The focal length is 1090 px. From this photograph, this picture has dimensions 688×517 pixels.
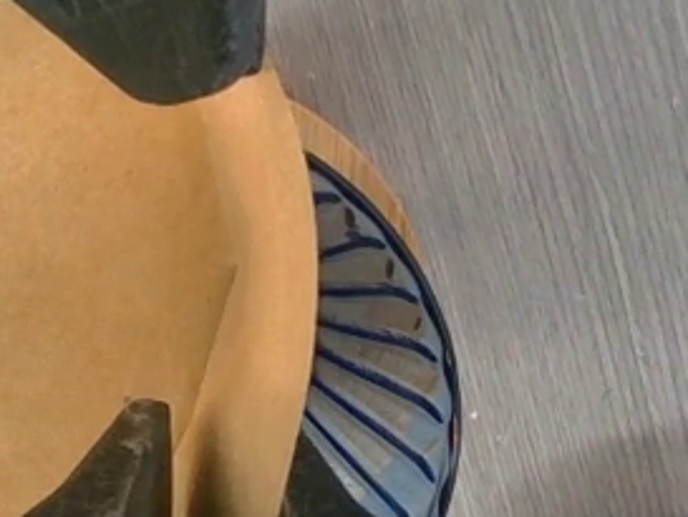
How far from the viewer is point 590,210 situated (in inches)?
13.89

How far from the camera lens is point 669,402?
36.7 cm

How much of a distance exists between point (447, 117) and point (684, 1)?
7.7 centimetres

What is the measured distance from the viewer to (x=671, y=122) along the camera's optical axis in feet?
1.143

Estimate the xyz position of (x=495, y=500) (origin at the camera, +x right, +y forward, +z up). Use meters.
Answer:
(0.050, 0.371, -0.082)

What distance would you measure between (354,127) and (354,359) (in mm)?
189

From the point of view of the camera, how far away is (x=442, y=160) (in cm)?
34.7

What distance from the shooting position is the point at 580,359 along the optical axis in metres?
0.363

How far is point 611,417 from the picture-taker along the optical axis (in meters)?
0.367

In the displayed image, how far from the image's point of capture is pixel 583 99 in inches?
13.60

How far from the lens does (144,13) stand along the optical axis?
8.2 cm

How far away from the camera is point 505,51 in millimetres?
341

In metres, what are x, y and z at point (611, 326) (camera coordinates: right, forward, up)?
(0.085, 0.361, -0.022)

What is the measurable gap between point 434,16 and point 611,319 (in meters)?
0.112

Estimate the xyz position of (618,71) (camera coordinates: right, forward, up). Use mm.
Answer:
(82, 344, 56)
